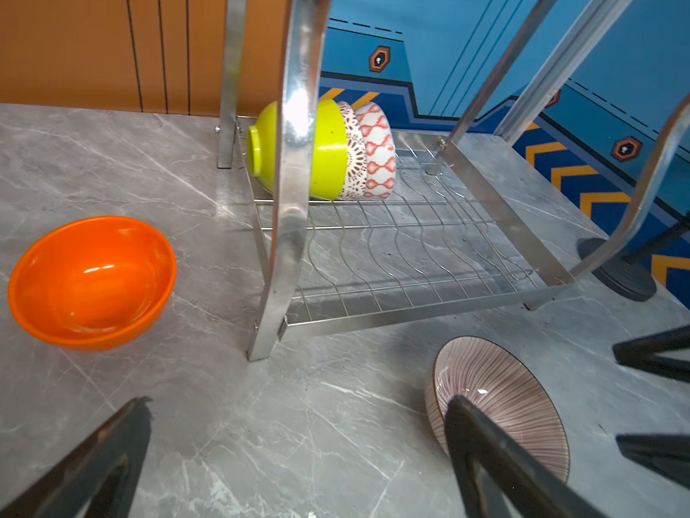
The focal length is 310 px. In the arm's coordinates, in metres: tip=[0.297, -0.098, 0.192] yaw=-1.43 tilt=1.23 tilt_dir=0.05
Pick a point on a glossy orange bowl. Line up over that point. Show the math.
Glossy orange bowl: pixel (92, 282)
Spot straight below the gripper: (238, 489)
Gap right in the picture ≈ -0.147 m
Gap up in the picture ≈ 0.128 m
Picture right, in the arm's axes = (cos(yaw), sin(yaw)) = (cos(-1.43), sin(-1.43)) = (0.140, -0.990)
Picture up, in the arm's axes = (-sin(yaw), cos(yaw)) = (0.990, 0.140)
Move = gap right * picture right + gap up * picture up = -0.147 * (0.140, -0.990) + 0.128 * (0.990, 0.140) = (0.106, 0.163) m
New position = tip + move = (0.297, -0.098) + (0.106, 0.163) = (0.403, 0.065) m
Distance to move = sqrt(0.106^2 + 0.163^2) = 0.194 m
Lined up before moving (within 0.02 m)? 0.194 >= 0.02, so no
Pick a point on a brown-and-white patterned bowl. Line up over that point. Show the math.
Brown-and-white patterned bowl: pixel (477, 371)
Spot straight below the gripper: (238, 489)
Gap right in the picture ≈ 0.215 m
Gap up in the picture ≈ 0.088 m
Picture right, in the arm's axes = (cos(yaw), sin(yaw)) = (cos(-1.43), sin(-1.43)) = (0.140, -0.990)
Picture up, in the arm's axes = (-sin(yaw), cos(yaw)) = (0.990, 0.140)
Move = gap right * picture right + gap up * picture up = 0.215 * (0.140, -0.990) + 0.088 * (0.990, 0.140) = (0.117, -0.201) m
New position = tip + move = (0.297, -0.098) + (0.117, -0.201) = (0.414, -0.299) m
Distance to move = sqrt(0.117^2 + (-0.201)^2) = 0.233 m
Lined up before moving (within 0.02 m)? 0.233 >= 0.02, so no
